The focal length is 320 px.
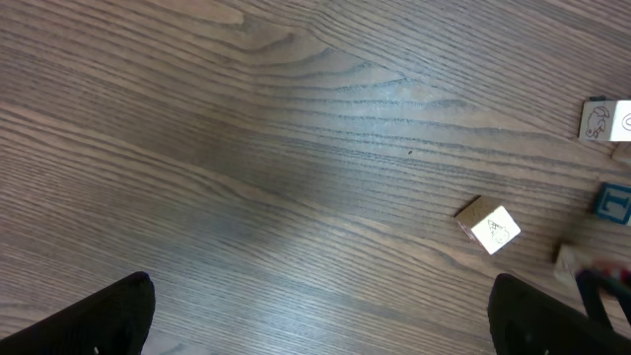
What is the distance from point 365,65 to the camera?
25.0 cm

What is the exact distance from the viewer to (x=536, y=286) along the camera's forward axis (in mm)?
295

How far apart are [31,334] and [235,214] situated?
20.7cm

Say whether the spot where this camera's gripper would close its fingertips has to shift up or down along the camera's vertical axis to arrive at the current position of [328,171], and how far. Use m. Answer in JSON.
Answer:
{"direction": "up", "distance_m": 0.040}

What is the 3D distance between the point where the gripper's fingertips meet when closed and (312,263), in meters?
0.188

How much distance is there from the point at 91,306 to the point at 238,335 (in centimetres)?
24.7

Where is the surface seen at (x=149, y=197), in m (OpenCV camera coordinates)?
(-0.136, 0.016, 0.260)

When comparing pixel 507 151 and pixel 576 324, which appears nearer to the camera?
pixel 576 324

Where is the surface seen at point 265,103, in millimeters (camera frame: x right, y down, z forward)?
(-40, -59, 251)

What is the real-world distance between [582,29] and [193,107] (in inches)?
12.42

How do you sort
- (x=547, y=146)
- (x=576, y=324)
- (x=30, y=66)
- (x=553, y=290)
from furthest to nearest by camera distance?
(x=553, y=290)
(x=547, y=146)
(x=30, y=66)
(x=576, y=324)

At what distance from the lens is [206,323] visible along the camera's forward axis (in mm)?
284

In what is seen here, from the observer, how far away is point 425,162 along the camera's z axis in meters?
0.267

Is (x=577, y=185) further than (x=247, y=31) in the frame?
Yes

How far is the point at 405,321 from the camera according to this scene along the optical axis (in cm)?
29.5

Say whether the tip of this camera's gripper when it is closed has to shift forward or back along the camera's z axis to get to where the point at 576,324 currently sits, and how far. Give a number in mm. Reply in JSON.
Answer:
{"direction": "back", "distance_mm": 31}

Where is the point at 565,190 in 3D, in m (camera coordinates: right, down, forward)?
(0.219, 0.011, 0.279)

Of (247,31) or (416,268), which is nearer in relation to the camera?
(247,31)

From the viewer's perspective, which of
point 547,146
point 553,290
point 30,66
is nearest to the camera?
point 30,66

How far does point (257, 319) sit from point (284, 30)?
0.244m

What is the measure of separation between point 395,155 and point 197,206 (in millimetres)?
169

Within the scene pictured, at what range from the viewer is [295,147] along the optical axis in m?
0.259

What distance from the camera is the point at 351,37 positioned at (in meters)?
0.246

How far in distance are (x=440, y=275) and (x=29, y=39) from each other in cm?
37.8

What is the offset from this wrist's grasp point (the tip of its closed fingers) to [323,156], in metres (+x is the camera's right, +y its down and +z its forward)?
(0.007, -0.052, 0.167)

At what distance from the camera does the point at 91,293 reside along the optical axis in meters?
0.273

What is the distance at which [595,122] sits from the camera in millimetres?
250
